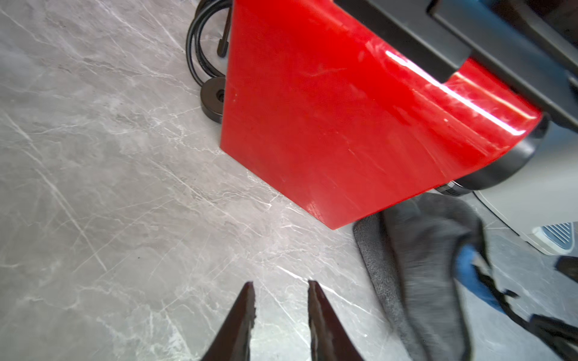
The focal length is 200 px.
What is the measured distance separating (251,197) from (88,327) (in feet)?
0.580

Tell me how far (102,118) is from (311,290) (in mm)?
283

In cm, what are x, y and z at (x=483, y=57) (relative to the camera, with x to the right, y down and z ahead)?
(9.7, -5.4, 9.7)

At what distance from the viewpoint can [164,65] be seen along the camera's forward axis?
27.7 centimetres

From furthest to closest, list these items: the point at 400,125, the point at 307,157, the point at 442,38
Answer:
the point at 307,157, the point at 400,125, the point at 442,38

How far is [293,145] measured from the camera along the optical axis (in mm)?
185

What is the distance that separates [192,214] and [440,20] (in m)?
0.242

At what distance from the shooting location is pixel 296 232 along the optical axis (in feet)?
0.817

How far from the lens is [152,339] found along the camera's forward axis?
181 millimetres

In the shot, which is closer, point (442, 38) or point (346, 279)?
point (442, 38)

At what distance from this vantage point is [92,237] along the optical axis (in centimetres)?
19.3

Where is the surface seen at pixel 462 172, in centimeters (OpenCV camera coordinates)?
(11.1, -0.3, 12.5)

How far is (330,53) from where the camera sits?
4.54 inches

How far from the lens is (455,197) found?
0.341 m

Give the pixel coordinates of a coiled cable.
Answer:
(198, 47)

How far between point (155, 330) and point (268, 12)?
25.3 centimetres

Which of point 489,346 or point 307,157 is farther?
point 489,346

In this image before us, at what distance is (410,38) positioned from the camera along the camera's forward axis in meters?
0.098
